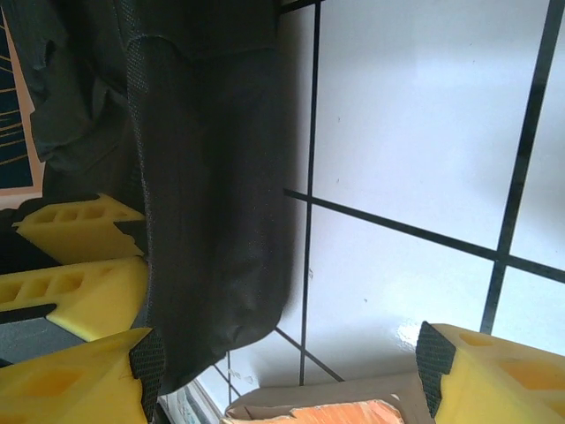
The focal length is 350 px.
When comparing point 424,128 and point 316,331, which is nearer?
point 424,128

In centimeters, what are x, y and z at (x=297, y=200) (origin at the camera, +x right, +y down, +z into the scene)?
(0.9, -0.9, 20.5)

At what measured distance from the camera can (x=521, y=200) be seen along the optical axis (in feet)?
0.372

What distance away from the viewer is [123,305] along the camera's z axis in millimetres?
147

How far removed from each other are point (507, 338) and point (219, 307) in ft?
0.443

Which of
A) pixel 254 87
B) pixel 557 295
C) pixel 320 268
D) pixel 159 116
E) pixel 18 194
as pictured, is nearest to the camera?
pixel 557 295

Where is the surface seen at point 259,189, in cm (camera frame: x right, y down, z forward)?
(-1.1, -1.4, 18.1)

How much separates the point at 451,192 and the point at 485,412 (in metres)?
0.086

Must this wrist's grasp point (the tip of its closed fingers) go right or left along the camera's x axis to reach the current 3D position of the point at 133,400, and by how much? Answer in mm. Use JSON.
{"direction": "left", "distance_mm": 35}

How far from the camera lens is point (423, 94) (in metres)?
0.134

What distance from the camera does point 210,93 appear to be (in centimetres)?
15.7

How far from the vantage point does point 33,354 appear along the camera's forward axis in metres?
0.136

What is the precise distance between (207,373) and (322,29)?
34.1 centimetres

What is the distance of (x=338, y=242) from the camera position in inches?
7.24

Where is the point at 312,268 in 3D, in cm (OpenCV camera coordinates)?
(1.8, 3.0, 20.4)

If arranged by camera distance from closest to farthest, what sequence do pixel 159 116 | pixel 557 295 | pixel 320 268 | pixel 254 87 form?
pixel 557 295
pixel 159 116
pixel 254 87
pixel 320 268

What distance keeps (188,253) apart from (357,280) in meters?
0.085

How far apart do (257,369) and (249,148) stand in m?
0.189

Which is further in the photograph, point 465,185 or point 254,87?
point 254,87

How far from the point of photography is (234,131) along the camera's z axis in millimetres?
168

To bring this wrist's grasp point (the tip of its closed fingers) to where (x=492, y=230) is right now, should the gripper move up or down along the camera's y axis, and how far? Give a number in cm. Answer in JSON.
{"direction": "up", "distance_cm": 2.9}

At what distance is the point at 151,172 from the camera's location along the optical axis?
0.443 ft

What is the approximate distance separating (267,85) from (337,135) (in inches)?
1.65

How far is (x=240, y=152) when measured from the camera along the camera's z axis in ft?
0.565

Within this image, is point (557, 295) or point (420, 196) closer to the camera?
point (557, 295)

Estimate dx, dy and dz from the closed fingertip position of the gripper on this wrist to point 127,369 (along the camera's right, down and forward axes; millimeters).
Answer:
(-35, -1, -19)

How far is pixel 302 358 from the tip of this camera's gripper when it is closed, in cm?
14.7
